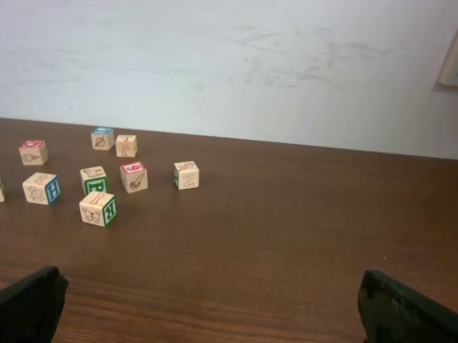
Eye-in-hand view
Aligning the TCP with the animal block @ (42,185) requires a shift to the left.
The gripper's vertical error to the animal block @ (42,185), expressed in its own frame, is 107 mm down.
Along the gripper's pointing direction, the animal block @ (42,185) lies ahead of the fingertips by 273 mm.
